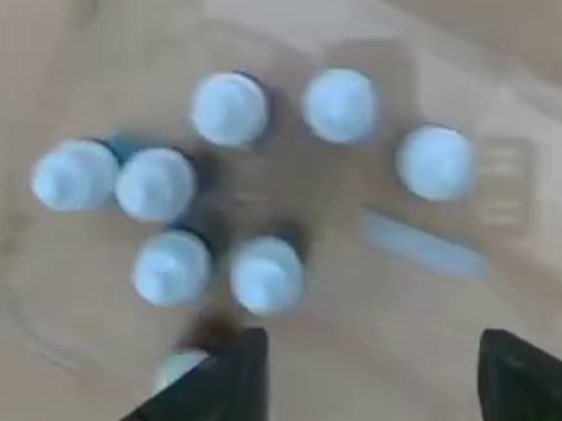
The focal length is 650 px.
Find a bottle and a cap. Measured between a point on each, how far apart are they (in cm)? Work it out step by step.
Bottle: at (75, 171), depth: about 15.8 cm
Cap: at (342, 103), depth: about 15.5 cm
Difference across the image: about 6.7 cm
Depth difference = 15.8 - 15.5 = 0.3 cm
Total distance = sqrt(difference across the image^2 + depth difference^2) = sqrt(6.7^2 + 0.3^2) = 6.7 cm
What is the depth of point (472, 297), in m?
0.21
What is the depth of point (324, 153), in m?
0.20
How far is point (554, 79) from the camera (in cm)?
19.0
